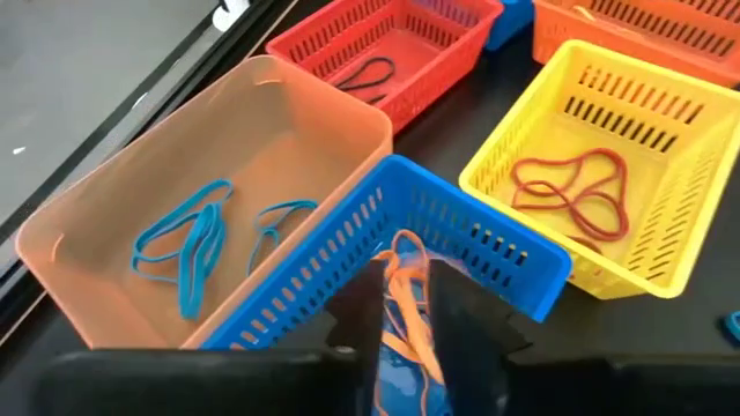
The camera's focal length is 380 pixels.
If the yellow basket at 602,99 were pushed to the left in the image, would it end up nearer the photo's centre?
yes
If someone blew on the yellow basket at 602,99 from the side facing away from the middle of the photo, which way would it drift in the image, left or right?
left
